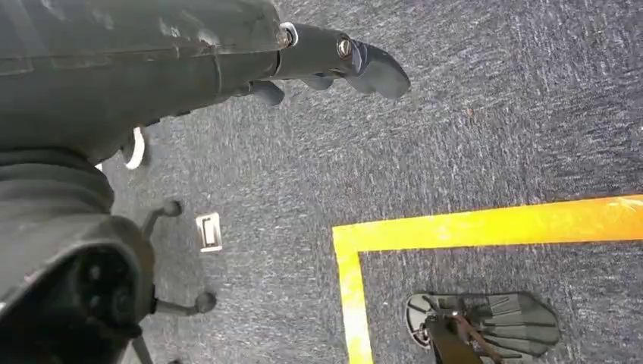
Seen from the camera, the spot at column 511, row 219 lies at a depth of 0.477 m.
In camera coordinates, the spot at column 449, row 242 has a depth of 0.528 m.
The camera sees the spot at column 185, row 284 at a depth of 1.006 m.
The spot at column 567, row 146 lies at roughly 0.440 m from the camera.
